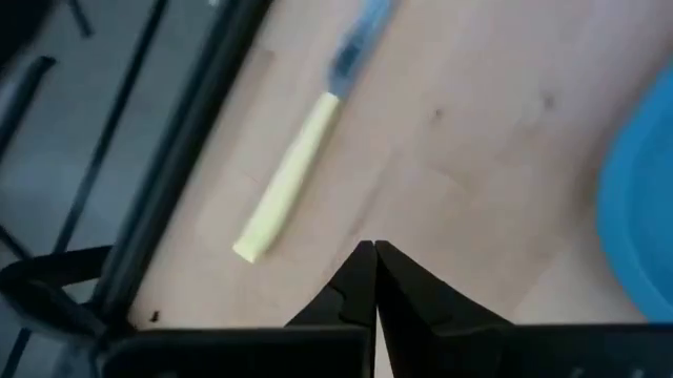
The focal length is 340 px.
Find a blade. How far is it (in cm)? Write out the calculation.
Pixel: (353, 54)
Endpoints: (346, 37), (371, 51)
Span in the image = √((371 − 346)² + (51 − 37)²) = 29 px
True span ≈ 1.7 cm
Distance = focal length × true span ÷ span in the image = 340 × 1.7 ÷ 29 = 19.9 cm
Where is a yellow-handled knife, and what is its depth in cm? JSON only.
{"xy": [265, 225], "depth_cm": 20.9}
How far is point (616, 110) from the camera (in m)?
0.151
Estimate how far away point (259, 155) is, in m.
0.210
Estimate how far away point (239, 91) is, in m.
0.214
